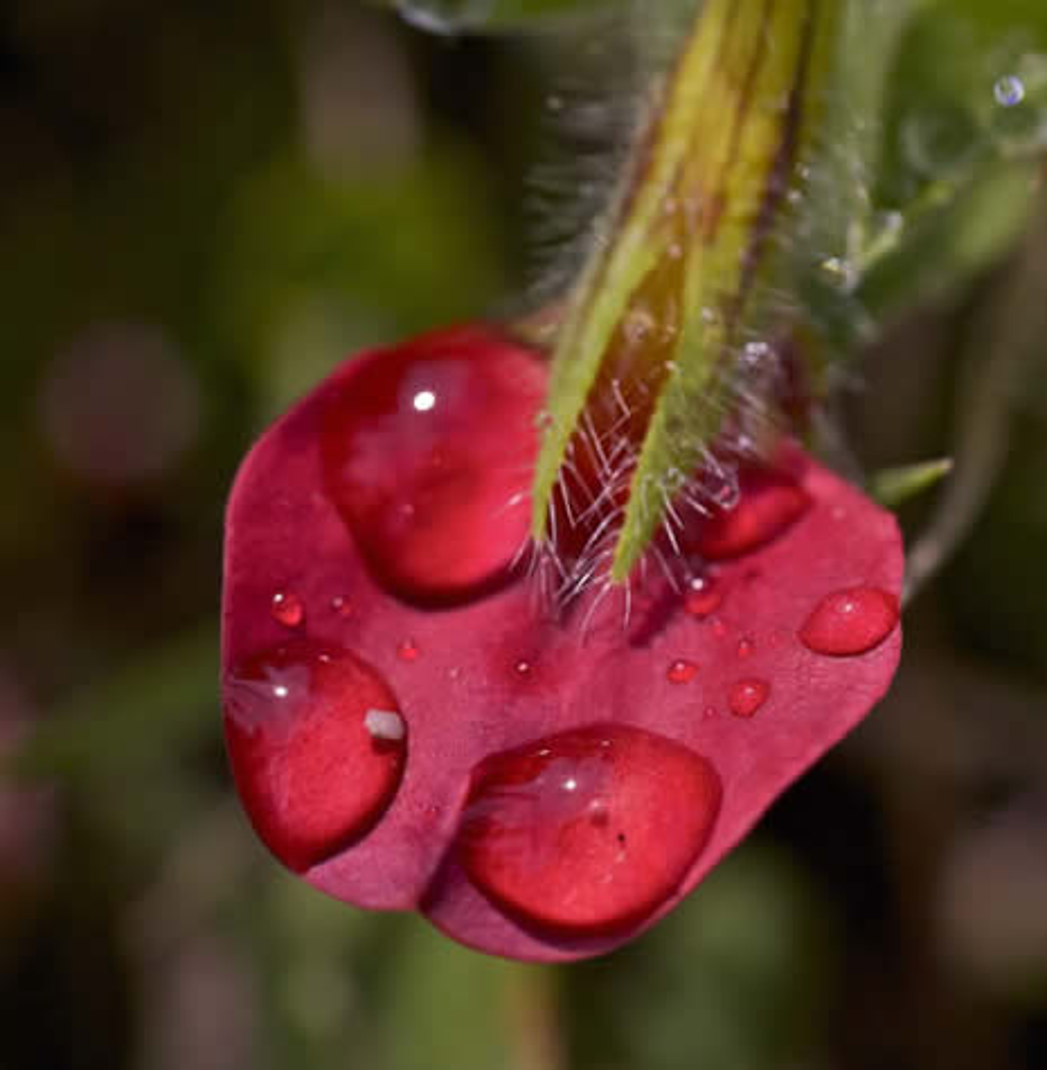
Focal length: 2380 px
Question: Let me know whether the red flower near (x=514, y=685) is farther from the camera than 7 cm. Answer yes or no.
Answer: no

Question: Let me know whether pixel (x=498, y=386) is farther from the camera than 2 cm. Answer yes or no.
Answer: yes

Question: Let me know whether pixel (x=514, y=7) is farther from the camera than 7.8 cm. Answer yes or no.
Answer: no

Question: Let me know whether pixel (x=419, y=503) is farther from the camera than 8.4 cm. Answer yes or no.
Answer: no

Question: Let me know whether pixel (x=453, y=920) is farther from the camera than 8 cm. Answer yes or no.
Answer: no

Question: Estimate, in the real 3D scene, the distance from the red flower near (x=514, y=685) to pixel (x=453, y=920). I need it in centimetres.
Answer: 0.4 cm

